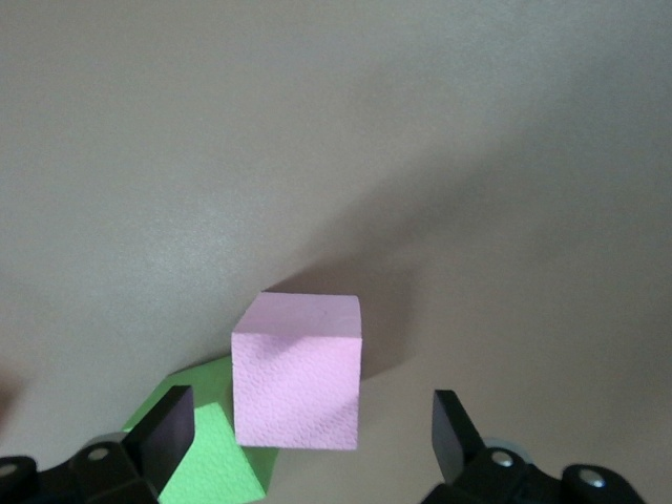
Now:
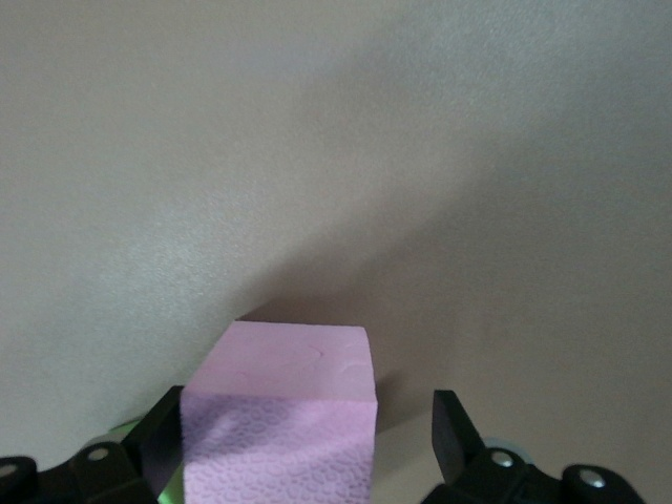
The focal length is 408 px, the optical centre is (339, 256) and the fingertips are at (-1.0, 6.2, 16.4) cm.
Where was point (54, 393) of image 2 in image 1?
[125, 348]
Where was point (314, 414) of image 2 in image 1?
[318, 348]
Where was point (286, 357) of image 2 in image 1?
[300, 314]
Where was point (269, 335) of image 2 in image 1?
[288, 301]
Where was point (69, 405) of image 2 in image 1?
[137, 357]
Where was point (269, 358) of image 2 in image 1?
[288, 315]
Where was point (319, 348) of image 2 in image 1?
[324, 309]
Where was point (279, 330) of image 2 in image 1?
[295, 298]
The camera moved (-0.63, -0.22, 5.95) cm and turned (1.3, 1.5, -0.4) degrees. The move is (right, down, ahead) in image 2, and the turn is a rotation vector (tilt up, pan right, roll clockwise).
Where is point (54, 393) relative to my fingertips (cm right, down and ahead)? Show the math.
Same point in image 1: (125, 348)
Lens distortion: small
Corrected for the turn = (125, 348) rotated by (-1.3, -1.5, 0.4) degrees = (109, 358)
Shift in x = 109 − 54 = 55 px
Pixels from centre = 109 − 339 = -230 px
Depth = (focal length × move right − pixels from centre × move ahead) ÷ shift = (408 × (-0.63) − (-230) × 5.95) ÷ 55 = (-257.04 − (-1368.5)) ÷ 55 = 1111.46 ÷ 55 = 20.2 cm
Right of the camera ≈ -14.3 cm
Down from the camera ≈ 6.9 cm
From the fingertips = (right, down, depth) − fingertips = (-14.3, 6.9, 20.2) − (-1.0, 6.2, 16.4) = (-13.3, 0.7, 3.8) cm
Between the fingers? no
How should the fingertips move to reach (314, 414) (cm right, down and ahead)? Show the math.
Same point in image 1: (318, 348)
Lens distortion: small
Corrected for the turn = (318, 348) rotated by (-1.3, -1.5, 0.4) degrees = (306, 358)
Shift in y = 358 − 414 = -56 px
Pixels from centre = 358 − 256 = 102 px
Depth = (focal length × move down − pixels from centre × move ahead) ÷ shift = (408 × (-0.22) − 102 × 5.95) ÷ (-56) = (-89.76 − 606.9) ÷ (-56) = -696.66 ÷ (-56) = 12.4 cm
Right of the camera = (x − centre x) × depth ÷ focal length = (314 − 339) × 12.4 ÷ 408 = -0.8 cm
Down from the camera = (y − centre y) × depth ÷ focal length = (414 − 256) × 12.4 ÷ 408 = 4.8 cm
From the fingertips = (right, down, depth) − fingertips = (-0.8, 4.8, 12.4) − (-1.0, 6.2, 16.4) = (0.2, -1.4, -4.0) cm
Between the fingers? maybe
